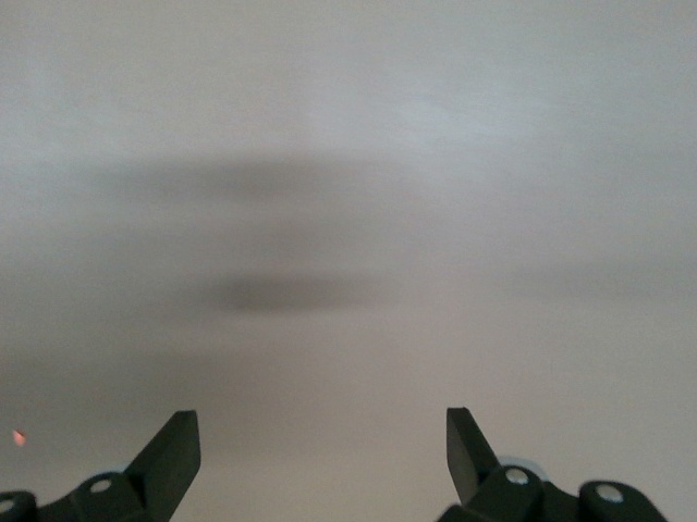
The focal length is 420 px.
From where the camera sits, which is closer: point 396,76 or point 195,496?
point 396,76

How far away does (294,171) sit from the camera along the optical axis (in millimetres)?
339

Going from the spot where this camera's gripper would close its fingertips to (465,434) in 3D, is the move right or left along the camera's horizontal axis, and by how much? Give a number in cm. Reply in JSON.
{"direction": "right", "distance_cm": 4.6}

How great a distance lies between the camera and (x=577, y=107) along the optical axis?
1.054 feet

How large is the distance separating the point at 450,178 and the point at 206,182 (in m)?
0.198

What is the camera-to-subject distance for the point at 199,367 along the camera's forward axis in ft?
1.268

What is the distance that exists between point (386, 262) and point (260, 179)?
0.124 m

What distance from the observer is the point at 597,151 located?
330mm

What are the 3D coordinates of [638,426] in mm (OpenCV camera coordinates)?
(272, 155, 394)

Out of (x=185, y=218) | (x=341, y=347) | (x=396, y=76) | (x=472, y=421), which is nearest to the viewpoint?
(x=472, y=421)

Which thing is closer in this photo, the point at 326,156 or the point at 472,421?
the point at 472,421

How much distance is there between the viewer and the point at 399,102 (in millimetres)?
323

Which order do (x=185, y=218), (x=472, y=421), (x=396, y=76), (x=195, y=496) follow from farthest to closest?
1. (x=195, y=496)
2. (x=185, y=218)
3. (x=396, y=76)
4. (x=472, y=421)

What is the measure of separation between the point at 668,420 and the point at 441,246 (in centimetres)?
27.7

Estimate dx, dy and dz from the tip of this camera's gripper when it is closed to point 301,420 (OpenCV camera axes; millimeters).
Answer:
(-37, 90, 236)

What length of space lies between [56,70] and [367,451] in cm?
42.1

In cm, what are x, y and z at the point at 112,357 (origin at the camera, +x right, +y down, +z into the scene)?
(-22.0, 8.7, 38.6)

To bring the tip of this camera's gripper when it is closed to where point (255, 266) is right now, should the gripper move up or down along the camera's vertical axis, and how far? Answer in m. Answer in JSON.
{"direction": "up", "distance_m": 0.056}

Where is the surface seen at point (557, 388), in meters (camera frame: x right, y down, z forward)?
(0.189, 0.116, 0.385)

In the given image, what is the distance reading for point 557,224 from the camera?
13.61 inches

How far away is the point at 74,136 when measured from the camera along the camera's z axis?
334 mm

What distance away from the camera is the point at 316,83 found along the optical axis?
0.321 metres

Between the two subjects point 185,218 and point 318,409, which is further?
point 318,409

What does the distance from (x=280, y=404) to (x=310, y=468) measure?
0.253 ft

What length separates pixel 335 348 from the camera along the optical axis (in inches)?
14.92

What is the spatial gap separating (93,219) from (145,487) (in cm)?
30.6

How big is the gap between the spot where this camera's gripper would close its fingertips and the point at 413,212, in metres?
0.217
